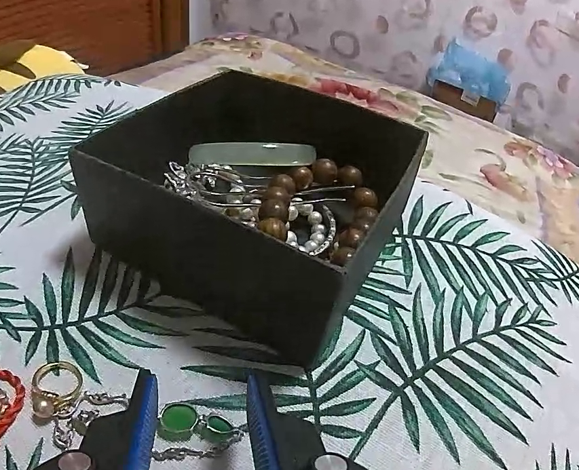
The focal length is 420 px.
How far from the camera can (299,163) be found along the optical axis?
21.2 centimetres

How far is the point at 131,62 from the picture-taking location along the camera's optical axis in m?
1.17

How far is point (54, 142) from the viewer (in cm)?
27.1

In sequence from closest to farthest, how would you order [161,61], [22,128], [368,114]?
[368,114] < [22,128] < [161,61]

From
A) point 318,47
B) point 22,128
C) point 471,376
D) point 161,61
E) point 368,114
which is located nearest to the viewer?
point 471,376

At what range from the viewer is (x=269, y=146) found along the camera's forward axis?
0.20 metres

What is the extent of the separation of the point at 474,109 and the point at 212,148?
5.651ft

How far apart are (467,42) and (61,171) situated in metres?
1.97

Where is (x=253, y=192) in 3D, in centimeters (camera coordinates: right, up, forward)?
(-1.8, 2.2, 21.4)

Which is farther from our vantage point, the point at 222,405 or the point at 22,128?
the point at 22,128

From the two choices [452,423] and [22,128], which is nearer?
[452,423]

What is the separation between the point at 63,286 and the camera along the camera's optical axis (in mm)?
172

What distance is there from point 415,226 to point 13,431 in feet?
0.74

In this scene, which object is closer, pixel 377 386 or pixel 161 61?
pixel 377 386

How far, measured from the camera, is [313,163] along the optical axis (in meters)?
0.22

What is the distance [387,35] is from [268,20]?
624 mm

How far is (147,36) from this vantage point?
118.7 cm

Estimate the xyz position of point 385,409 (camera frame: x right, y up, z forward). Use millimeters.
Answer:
(40, -66, 150)

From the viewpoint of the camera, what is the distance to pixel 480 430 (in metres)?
0.15

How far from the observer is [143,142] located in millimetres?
200

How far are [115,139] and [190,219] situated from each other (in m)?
0.07

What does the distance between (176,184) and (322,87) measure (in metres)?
1.06

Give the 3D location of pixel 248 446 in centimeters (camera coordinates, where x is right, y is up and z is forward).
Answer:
(-1.2, -7.3, 13.2)
